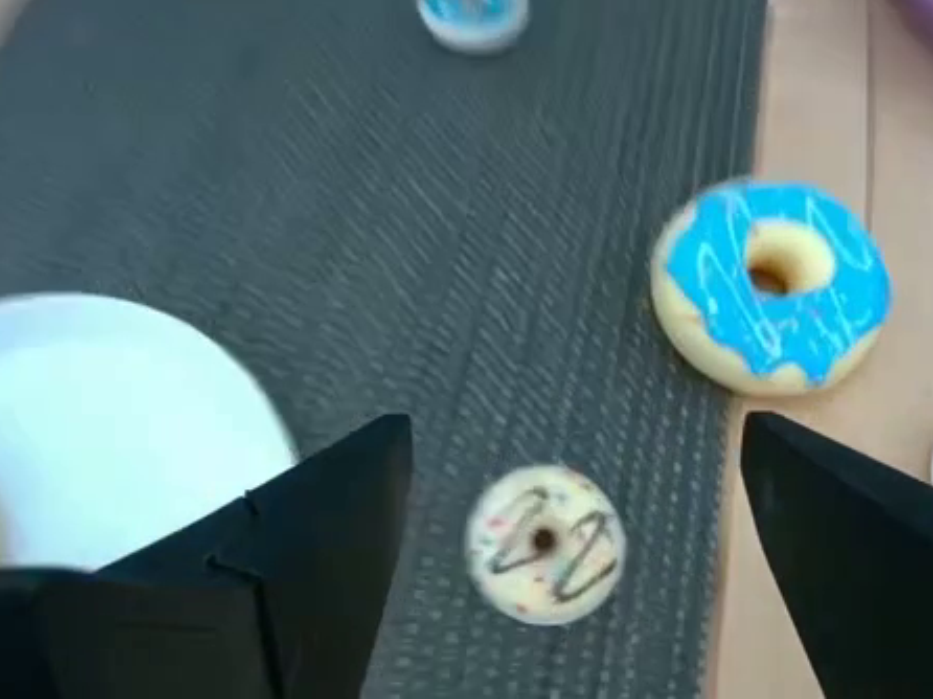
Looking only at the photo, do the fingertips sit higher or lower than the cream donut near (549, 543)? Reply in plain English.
The fingertips are higher in the photo.

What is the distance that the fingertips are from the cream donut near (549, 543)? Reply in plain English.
Distance from the claw tips to the cream donut near (549, 543) is estimated at 109mm.

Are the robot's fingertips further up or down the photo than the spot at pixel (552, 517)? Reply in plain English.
The robot's fingertips are further up in the photo.

